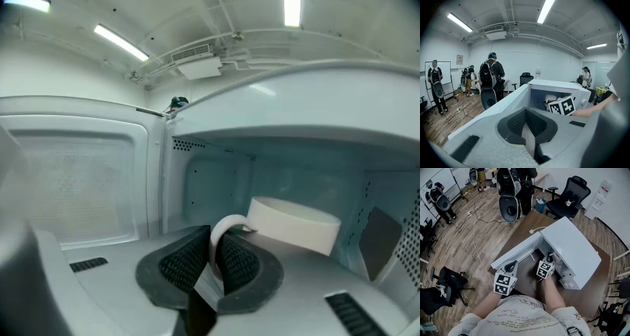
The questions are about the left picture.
A straight line from the surface at x=116, y=234 to the surface at x=120, y=98 would be 4.134m long.
Measured in 3D, the distance from the surface at x=168, y=99 to the surface at x=196, y=108 is 3.733m.
Judging by eye, the surface at x=116, y=234 is 0.137m from the camera.
In this image, the depth of the surface at x=168, y=99 is roughly 3.056m.
